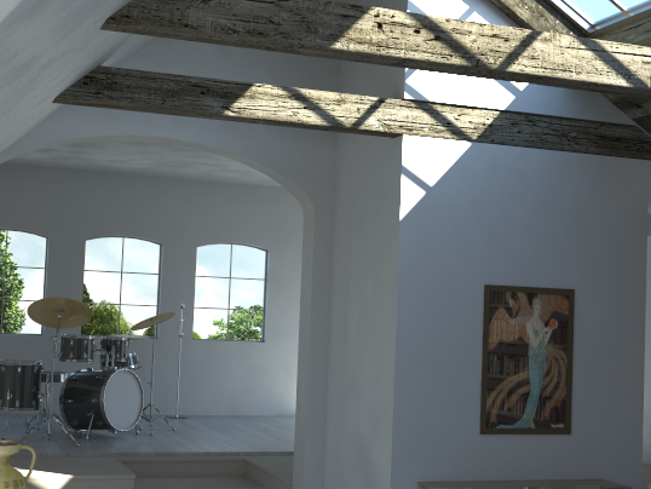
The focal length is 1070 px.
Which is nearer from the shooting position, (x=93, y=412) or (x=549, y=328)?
(x=549, y=328)

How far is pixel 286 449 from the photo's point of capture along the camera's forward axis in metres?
10.4

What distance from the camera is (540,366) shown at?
7706 mm

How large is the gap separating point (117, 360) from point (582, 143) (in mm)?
5470

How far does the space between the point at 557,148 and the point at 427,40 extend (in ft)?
9.26

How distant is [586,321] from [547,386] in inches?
22.5

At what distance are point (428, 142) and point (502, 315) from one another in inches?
52.5

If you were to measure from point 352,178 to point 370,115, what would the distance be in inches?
38.2

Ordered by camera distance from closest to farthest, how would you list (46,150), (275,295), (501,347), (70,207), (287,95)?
(287,95), (501,347), (46,150), (70,207), (275,295)

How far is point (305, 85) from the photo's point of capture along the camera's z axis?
8.54 m

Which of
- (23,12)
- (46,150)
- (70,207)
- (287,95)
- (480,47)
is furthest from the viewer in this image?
(70,207)

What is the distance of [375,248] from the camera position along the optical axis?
7746 mm

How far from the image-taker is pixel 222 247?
13670 mm

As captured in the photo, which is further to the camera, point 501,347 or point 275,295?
point 275,295

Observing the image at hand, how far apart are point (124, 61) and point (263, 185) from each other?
5.89 meters

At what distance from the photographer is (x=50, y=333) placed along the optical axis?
41.9 feet

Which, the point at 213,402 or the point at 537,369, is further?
the point at 213,402

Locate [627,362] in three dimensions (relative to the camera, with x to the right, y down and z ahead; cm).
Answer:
(224, 87, 797)

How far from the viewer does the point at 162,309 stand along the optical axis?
13.3 meters

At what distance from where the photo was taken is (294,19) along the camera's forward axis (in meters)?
5.08

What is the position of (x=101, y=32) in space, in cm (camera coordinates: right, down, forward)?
(-107, -101, 509)

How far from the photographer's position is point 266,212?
13.8 m

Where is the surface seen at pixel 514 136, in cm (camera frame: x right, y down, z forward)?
(136, -78, 774)
